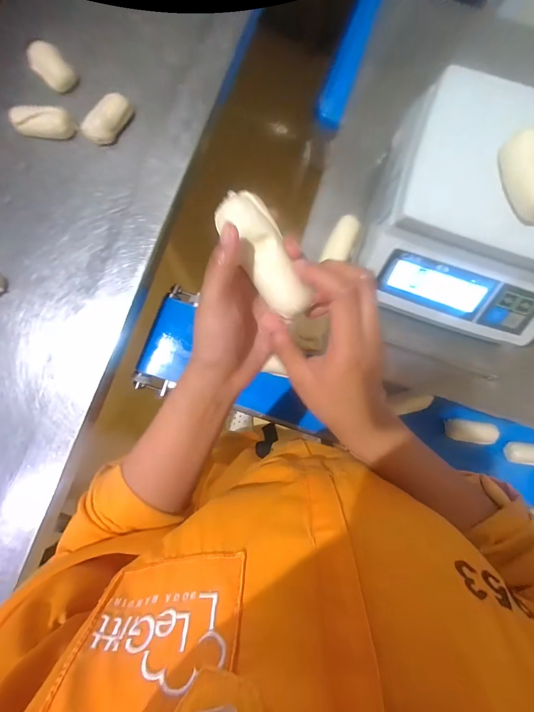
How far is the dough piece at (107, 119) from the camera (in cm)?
55.5
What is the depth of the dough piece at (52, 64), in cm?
56.1
